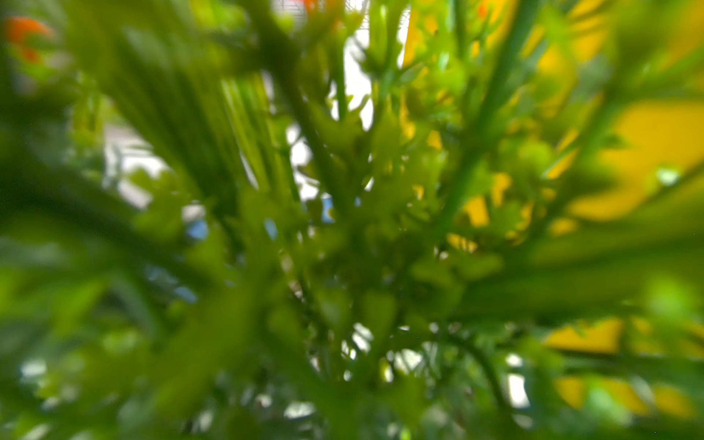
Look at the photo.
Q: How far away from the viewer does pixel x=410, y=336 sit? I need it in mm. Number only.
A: 65
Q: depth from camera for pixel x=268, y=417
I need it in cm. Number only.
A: 6.1
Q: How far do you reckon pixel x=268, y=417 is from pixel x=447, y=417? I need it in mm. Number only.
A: 44
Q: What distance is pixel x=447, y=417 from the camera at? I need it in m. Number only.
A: 0.059
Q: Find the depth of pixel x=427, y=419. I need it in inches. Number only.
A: 2.7
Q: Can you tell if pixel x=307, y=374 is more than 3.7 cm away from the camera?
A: yes
